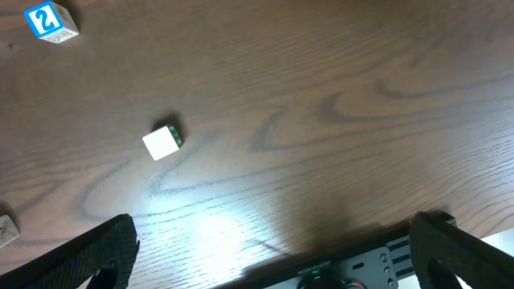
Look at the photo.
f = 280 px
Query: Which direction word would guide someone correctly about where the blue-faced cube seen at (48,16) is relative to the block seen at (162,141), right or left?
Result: left
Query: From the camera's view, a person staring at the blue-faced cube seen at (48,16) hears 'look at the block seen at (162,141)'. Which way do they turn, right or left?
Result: right
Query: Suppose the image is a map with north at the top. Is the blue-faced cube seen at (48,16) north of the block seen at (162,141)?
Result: yes
